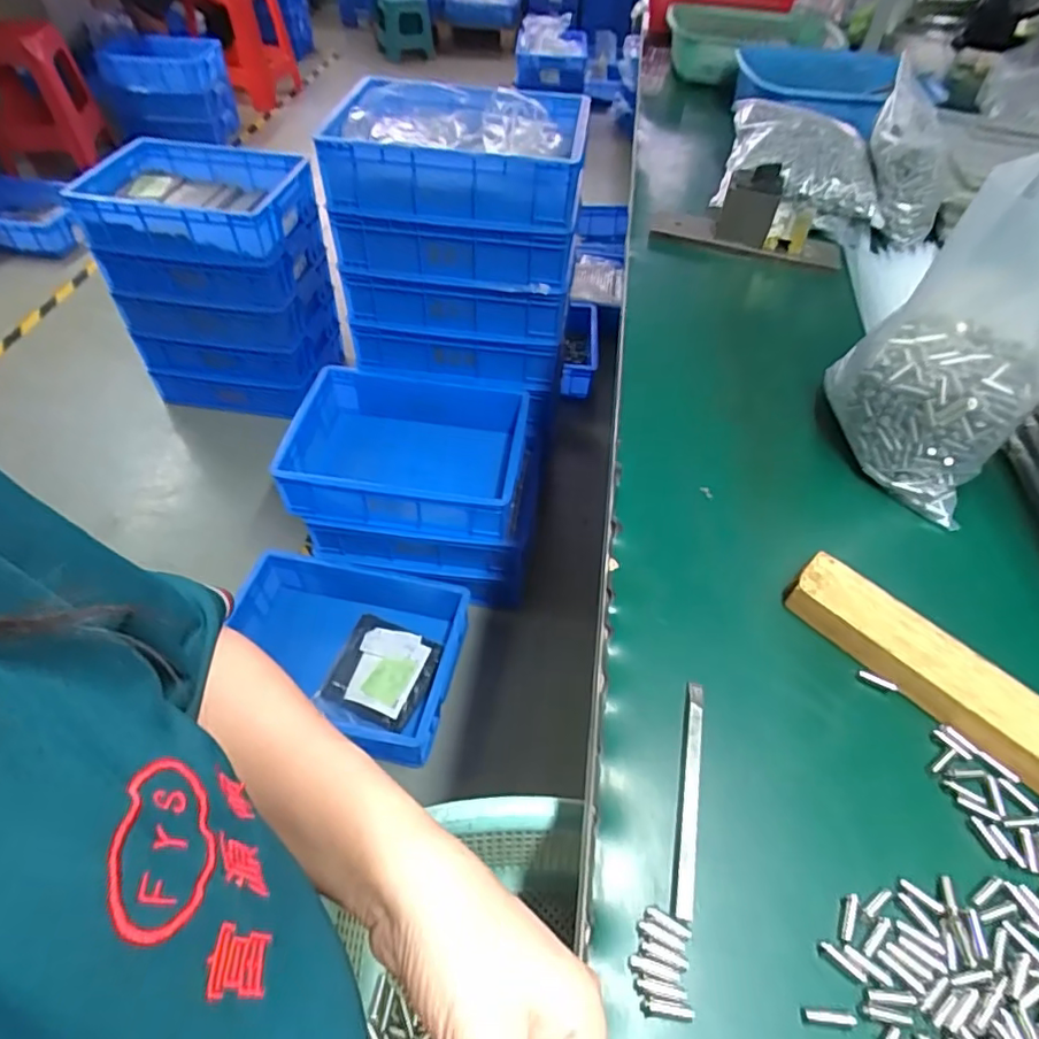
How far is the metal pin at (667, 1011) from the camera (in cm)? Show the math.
Edges: (641, 1006), (694, 1016)
Real size ≈ 2.3 cm
Apparent size = √((694 - 641)² + (1016 - 1006)²) = 54 px
Focal length ≈ 640 px
Distance from the camera = focal length × real size / apparent size = 640 × 2.3 / 54 = 27.3 cm
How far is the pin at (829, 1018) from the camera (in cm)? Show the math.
Edges: (801, 1015), (857, 1021)
Real size ≈ 2.4 cm
Apparent size = √((857 - 801)² + (1021 - 1015)²) = 56 px
Distance from the camera = focal length × real size / apparent size = 640 × 2.4 / 56 = 27.4 cm
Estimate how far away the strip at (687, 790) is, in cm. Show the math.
Edges: (696, 684), (682, 923)
Real size ≈ 12.5 cm
Apparent size = √((696 - 682)² + (923 - 684)²) = 239 px
Distance from the camera = focal length × real size / apparent size = 640 × 12.5 / 239 = 33.5 cm
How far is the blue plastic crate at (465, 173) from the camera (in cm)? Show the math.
Edges: (313, 140), (584, 164)
Real size ≈ 45.0 cm
Apparent size = √((584 - 313)² + (164 - 140)²) = 272 px
Distance from the camera = focal length × real size / apparent size = 640 × 45.0 / 272 = 105.9 cm
